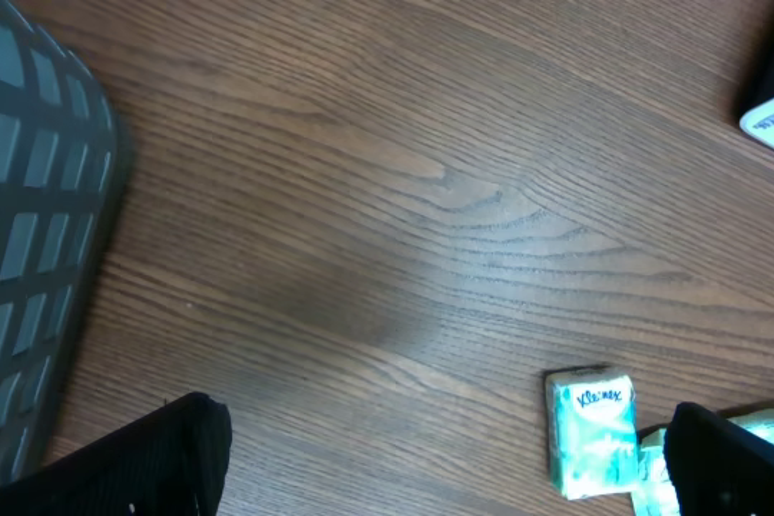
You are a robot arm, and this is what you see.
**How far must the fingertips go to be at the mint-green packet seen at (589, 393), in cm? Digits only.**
21.6

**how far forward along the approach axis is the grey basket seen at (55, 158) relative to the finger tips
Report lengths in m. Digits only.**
0.112

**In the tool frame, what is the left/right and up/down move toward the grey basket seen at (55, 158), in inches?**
left: 6.1, then up: 1.1

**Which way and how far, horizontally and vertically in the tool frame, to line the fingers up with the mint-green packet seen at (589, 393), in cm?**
right: 9.0, then down: 12.7

